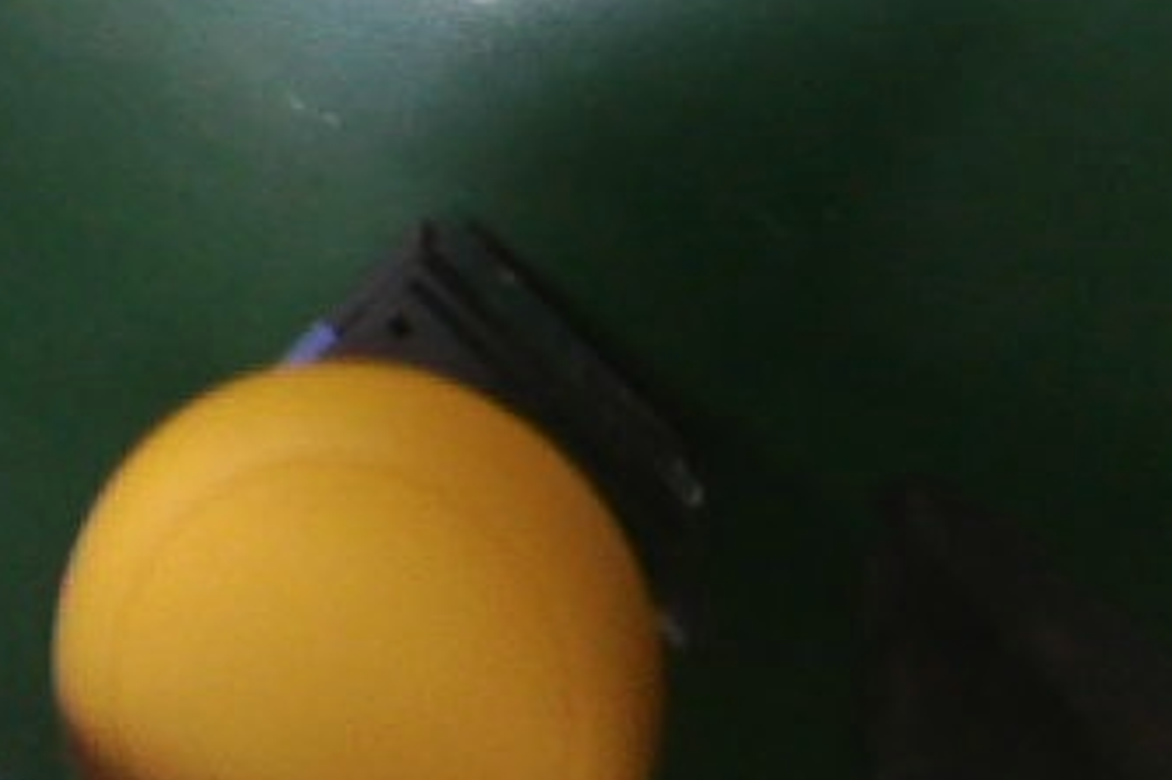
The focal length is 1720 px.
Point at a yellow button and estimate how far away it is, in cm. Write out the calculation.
Position in the image: (358, 631)
Opposite edges: (57, 680), (659, 680)
Apparent span = 659 - 57 = 602 px
Real span ≈ 3.9 cm
Distance = focal length · real span / apparent span = 1720 · 3.9 / 602 = 11.1 cm
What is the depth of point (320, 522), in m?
0.108
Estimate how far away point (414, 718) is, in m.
0.105
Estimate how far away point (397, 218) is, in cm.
17.9
